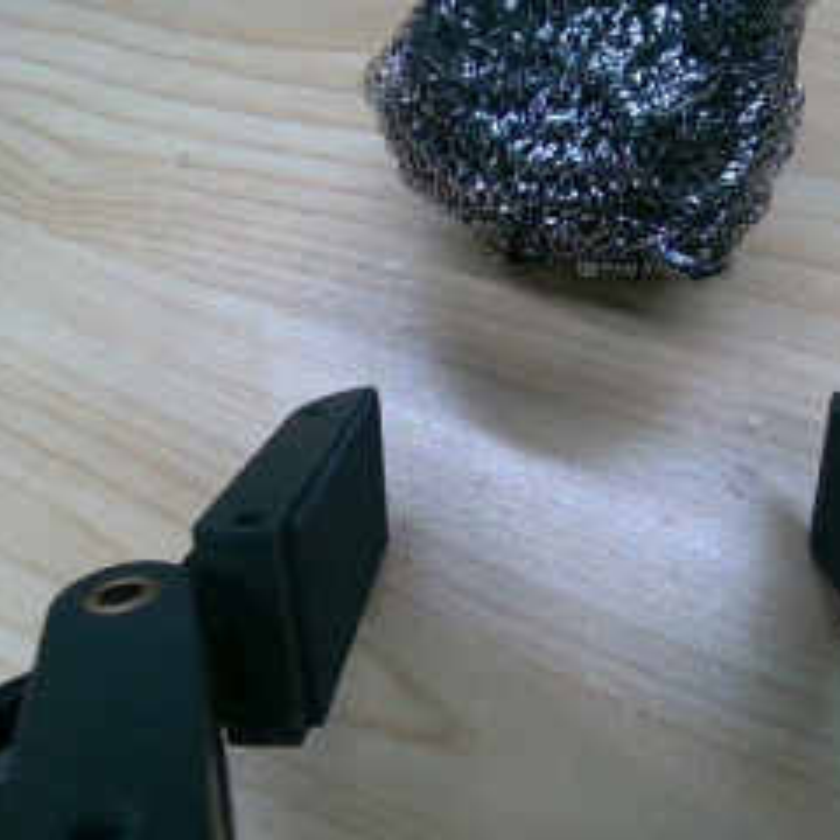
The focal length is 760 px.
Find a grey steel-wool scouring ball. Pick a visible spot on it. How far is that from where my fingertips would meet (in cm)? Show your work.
Where the fingertips would meet: at (597, 463), depth ~ 11.2 cm
Grey steel-wool scouring ball: at (586, 117), depth ~ 7.5 cm
Forward = object depth - fingertip depth = 7.5 - 11.2 = -3.7 cm
Right of the fingertips ~ -0.4 cm
Down from the fingertips ~ -3.6 cm
Total distance = sqrt(forward**2 + right**2 + down**2) = sqrt((-3.7)**2 + (-0.4)**2 + (-3.6)**2) = 5.2 cm
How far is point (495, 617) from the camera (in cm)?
10.2
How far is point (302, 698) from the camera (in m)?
0.069
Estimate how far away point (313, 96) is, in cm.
15.1
